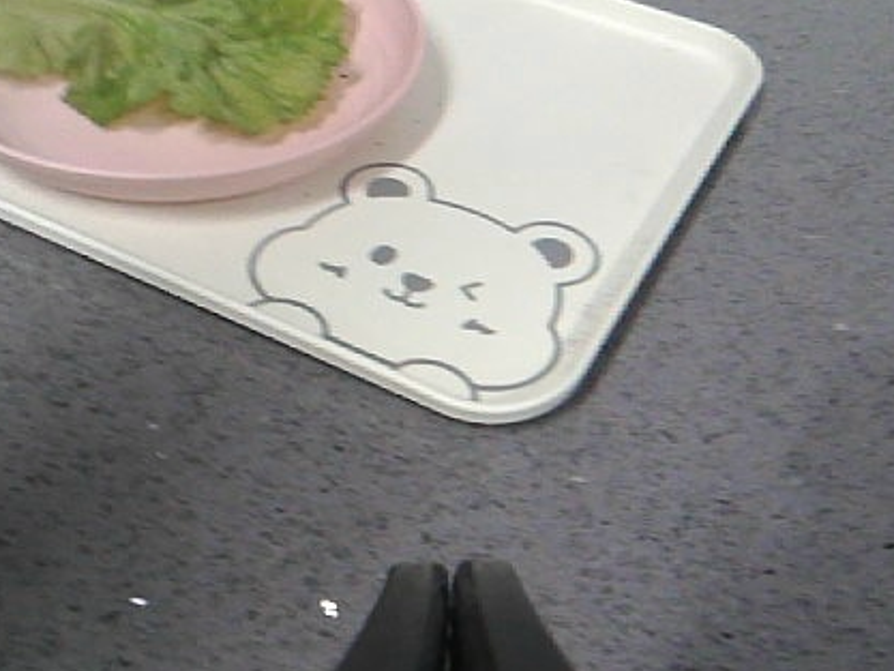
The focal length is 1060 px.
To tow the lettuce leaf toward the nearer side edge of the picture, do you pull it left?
Yes

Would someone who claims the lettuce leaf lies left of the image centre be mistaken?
No

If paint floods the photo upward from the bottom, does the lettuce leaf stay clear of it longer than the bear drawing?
Yes

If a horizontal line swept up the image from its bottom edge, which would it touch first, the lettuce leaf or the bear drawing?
The bear drawing

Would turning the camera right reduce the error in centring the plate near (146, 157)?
No

